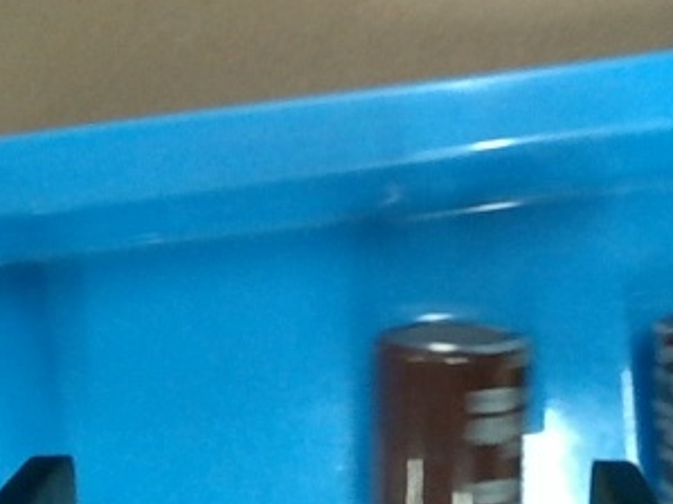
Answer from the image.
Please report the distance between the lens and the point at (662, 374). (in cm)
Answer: ~16.8 cm
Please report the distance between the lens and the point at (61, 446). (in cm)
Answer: ~18.7 cm
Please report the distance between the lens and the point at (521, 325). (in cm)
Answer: ~18.0 cm
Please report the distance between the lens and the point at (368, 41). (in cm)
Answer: ~17.7 cm
